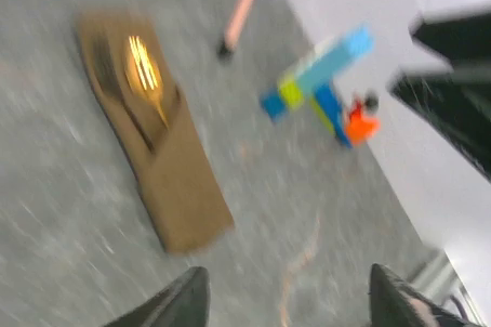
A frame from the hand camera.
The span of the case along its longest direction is 24.7 cm.
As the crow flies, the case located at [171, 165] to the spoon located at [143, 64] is 10.8 cm.
